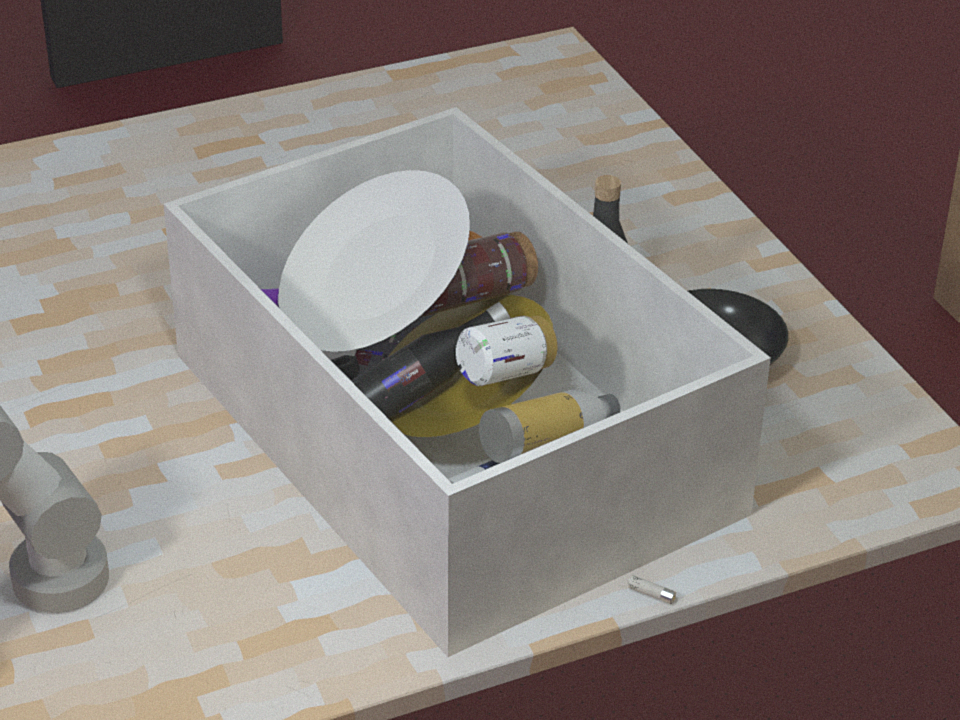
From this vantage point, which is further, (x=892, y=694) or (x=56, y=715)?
(x=892, y=694)

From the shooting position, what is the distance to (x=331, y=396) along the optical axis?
217.6 centimetres

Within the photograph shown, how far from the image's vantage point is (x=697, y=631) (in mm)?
3071

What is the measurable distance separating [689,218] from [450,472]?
60.9 centimetres

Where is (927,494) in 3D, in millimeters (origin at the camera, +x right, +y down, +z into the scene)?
(502, 151, 2357)

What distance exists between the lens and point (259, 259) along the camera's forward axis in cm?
251.7

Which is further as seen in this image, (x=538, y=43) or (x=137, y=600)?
(x=538, y=43)

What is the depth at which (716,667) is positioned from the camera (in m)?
3.014

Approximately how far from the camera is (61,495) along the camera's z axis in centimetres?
211.9

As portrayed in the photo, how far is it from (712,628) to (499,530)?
3.492 ft

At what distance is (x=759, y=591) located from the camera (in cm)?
224.6

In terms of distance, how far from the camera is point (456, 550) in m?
2.064

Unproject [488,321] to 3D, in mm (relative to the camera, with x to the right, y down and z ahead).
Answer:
(10, -43, 2372)

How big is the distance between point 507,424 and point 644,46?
234.9 centimetres

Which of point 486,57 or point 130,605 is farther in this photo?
point 486,57

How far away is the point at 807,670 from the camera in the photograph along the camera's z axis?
9.880ft

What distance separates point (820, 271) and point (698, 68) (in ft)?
2.443
